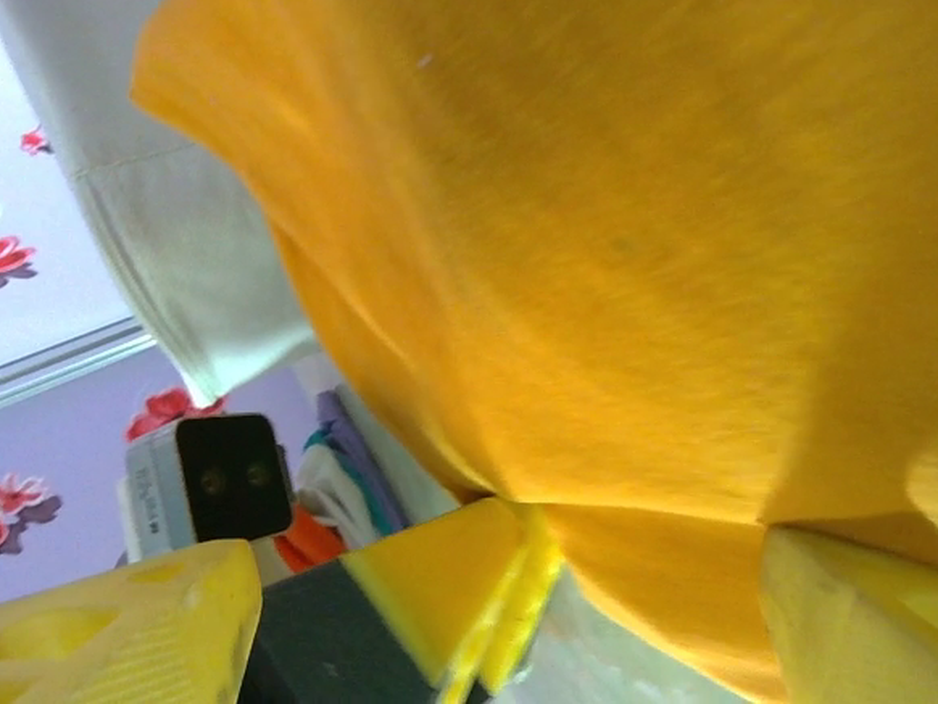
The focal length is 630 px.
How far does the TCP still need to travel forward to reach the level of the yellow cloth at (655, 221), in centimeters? 1.1
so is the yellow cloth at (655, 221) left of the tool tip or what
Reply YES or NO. NO
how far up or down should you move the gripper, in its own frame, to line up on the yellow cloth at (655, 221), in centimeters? up: 4.9
